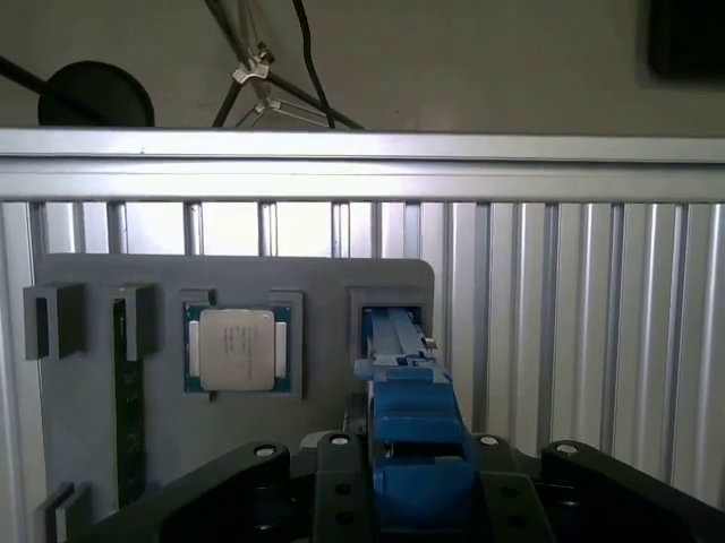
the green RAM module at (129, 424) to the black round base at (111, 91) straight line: 103.4 centimeters
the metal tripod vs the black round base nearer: the metal tripod
